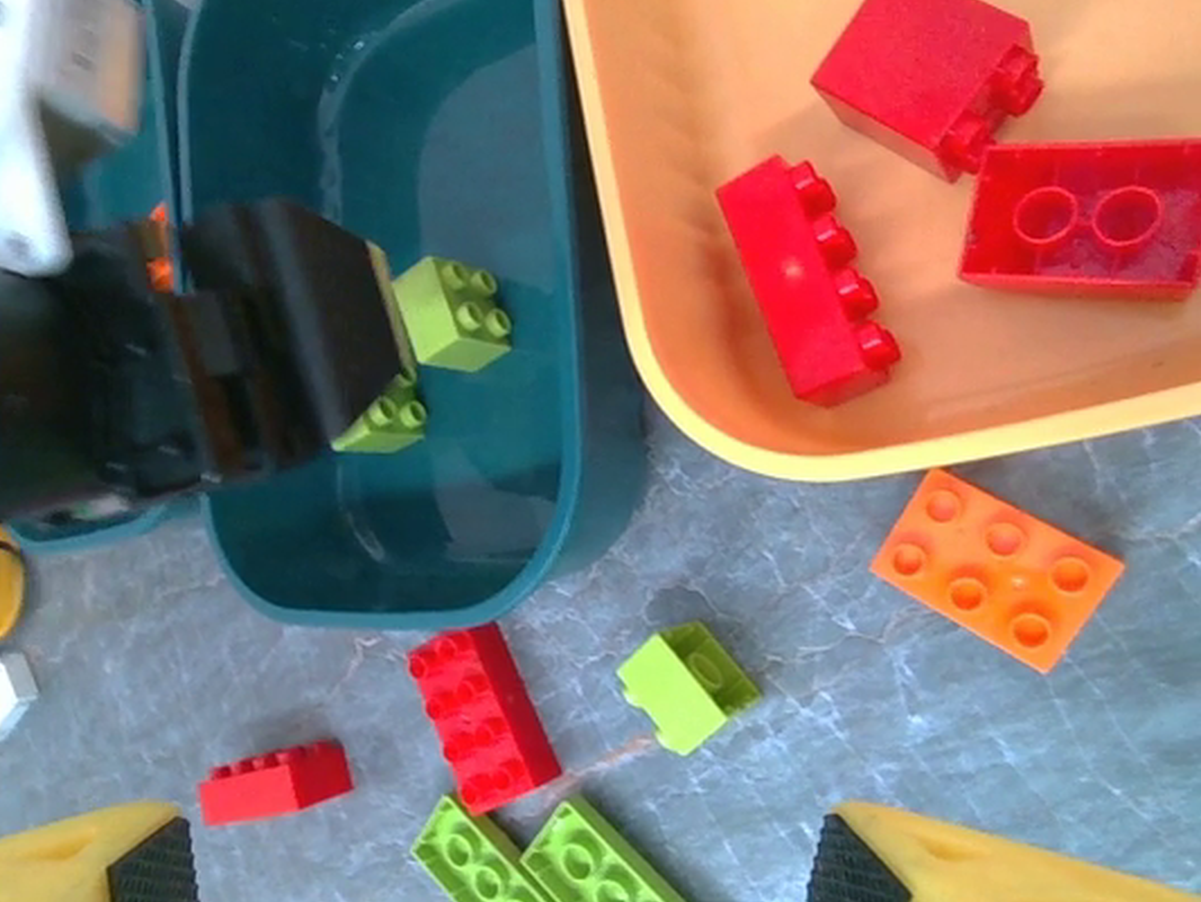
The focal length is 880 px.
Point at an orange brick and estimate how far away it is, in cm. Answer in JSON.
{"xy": [994, 569], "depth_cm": 21.7}
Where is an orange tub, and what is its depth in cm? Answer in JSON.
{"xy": [672, 204], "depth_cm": 24.7}
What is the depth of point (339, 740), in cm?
37.8
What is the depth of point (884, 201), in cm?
24.4
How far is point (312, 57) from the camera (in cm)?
35.4
